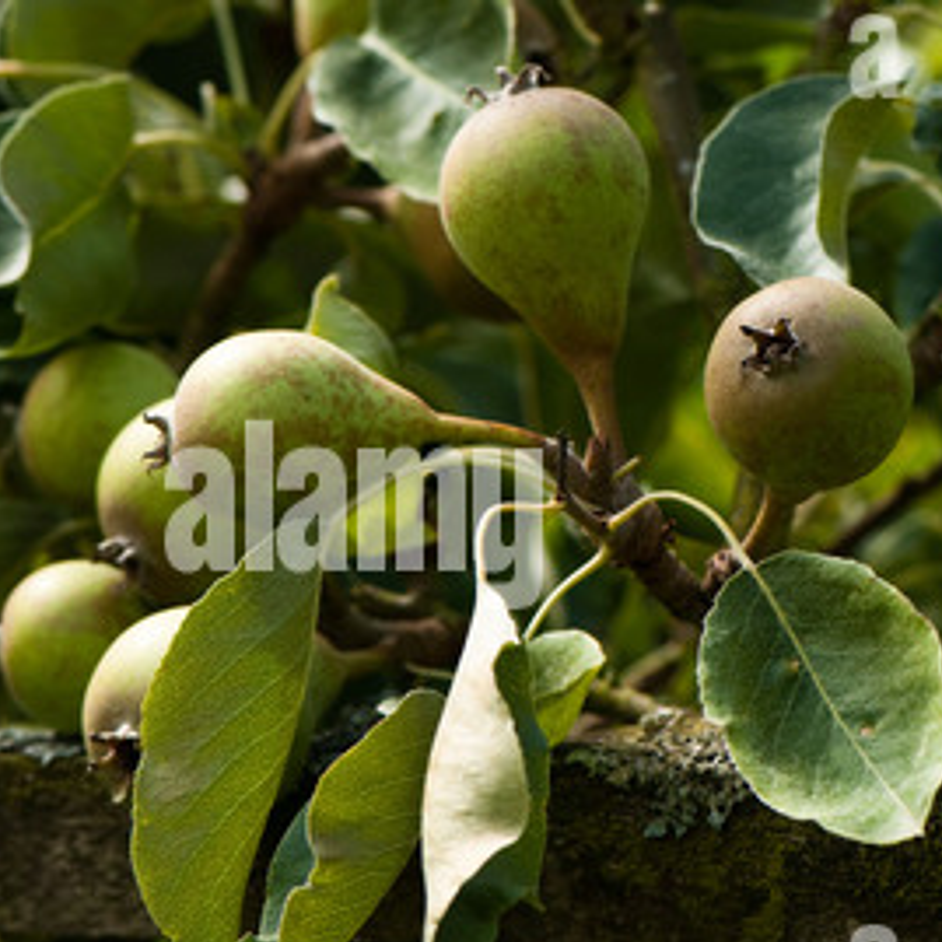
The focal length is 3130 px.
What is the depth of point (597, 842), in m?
0.538
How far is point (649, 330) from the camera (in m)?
0.721
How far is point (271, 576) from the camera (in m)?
0.528
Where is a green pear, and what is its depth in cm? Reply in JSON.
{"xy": [551, 222], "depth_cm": 52.9}
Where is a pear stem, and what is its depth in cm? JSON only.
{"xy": [488, 432], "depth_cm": 53.0}
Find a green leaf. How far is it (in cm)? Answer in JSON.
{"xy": [218, 754], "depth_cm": 52.3}
